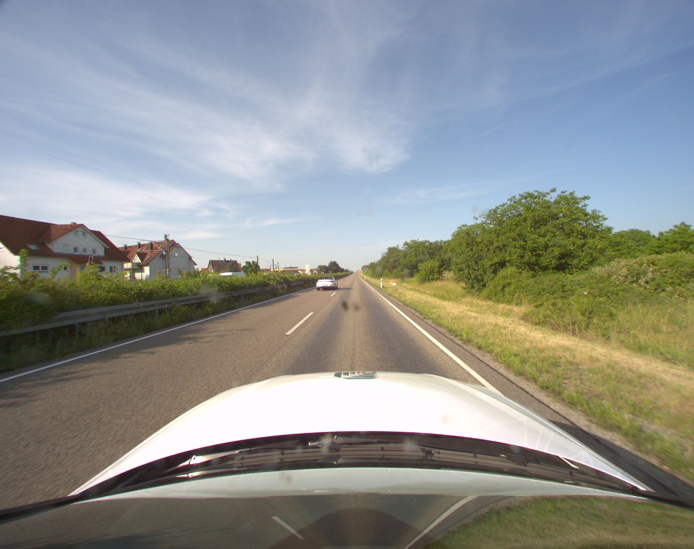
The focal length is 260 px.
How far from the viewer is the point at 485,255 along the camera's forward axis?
68.2 feet

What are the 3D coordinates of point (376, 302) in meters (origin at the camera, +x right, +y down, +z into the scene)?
(1.33, 1.56, 13.79)

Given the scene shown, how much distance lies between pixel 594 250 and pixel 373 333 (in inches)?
1112

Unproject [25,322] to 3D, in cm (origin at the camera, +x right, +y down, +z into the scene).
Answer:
(-614, 92, 488)

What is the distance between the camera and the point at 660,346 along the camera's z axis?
20.6 feet

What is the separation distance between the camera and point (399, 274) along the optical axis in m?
63.8

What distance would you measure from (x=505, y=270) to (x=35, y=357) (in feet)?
77.2

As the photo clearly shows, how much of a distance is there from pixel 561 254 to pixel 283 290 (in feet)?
84.1

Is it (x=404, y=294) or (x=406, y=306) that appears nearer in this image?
(x=406, y=306)

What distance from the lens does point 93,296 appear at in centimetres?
699

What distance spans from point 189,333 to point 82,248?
49.3 meters

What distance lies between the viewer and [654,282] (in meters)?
13.3

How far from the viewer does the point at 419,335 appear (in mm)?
6389

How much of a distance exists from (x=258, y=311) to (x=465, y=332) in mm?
8448

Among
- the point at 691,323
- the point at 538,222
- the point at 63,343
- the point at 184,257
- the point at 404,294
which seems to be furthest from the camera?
the point at 184,257

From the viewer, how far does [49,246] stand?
117ft

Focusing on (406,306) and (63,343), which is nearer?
(63,343)

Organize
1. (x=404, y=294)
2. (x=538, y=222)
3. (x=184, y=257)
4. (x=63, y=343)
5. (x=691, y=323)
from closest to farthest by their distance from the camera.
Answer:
(x=63, y=343), (x=691, y=323), (x=404, y=294), (x=538, y=222), (x=184, y=257)

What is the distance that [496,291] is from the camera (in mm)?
18062

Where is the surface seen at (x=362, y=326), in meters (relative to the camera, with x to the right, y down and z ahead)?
(0.30, 1.55, 7.60)

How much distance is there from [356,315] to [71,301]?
7.64 m

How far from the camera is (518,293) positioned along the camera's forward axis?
1631 cm

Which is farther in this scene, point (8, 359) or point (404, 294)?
point (404, 294)
